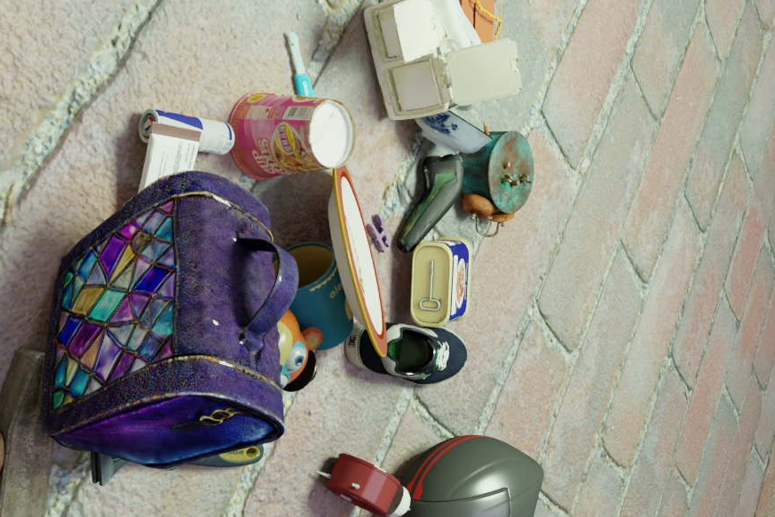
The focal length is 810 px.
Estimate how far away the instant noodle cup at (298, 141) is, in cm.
84.8
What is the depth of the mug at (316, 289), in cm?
91.8
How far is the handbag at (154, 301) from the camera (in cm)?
66.8
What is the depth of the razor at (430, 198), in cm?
108.1
